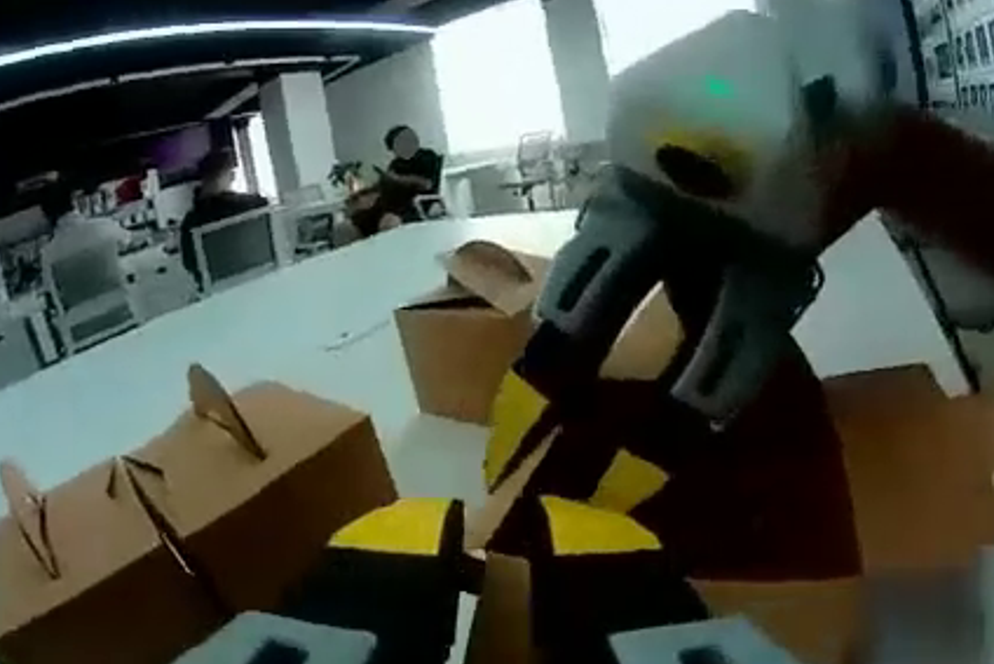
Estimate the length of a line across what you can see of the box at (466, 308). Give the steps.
Physical size ≈ 12.9 cm
Endpoints: (435, 414), (487, 241)
Apparent size = sqrt((487 - 435)^2 + (414 - 241)^2) = 181 px
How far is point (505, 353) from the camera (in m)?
0.297
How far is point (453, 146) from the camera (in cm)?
521.5
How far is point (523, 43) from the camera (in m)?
4.566
